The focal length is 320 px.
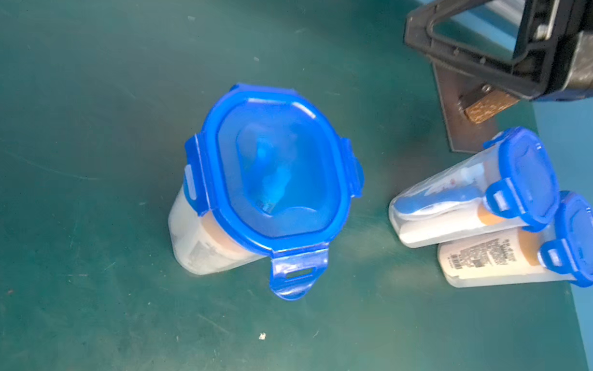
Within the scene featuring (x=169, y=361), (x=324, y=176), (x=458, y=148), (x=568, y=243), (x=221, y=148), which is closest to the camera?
(x=221, y=148)

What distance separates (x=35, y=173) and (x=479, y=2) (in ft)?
0.974

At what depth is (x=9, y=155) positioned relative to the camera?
0.227 metres

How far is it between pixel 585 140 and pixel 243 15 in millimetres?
636

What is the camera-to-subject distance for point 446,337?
388 mm

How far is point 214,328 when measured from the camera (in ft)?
0.843

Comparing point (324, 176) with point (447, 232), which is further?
point (447, 232)

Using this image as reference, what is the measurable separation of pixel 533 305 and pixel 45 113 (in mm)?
660

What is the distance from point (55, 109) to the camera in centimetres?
25.1

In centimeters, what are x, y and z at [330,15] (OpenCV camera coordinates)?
(4.1, -19.1, 43.5)

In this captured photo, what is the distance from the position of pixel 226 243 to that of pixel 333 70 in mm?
293

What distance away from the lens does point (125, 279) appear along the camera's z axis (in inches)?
9.32

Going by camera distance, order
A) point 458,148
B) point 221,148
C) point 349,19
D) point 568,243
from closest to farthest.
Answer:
1. point 221,148
2. point 568,243
3. point 349,19
4. point 458,148

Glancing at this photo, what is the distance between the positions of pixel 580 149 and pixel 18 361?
837mm

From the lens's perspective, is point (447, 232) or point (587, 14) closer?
point (587, 14)

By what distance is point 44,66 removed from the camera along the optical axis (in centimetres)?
25.7

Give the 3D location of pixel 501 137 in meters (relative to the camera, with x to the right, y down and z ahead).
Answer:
(0.183, -0.037, 0.302)

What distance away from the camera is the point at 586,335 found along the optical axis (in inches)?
22.25

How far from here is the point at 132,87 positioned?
28.5 cm

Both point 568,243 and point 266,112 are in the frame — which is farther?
point 568,243

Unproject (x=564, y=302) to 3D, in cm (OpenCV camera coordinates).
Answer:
(47.1, 19.3, 55.5)

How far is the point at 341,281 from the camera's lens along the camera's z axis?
333 mm

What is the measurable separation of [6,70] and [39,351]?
18.8 cm
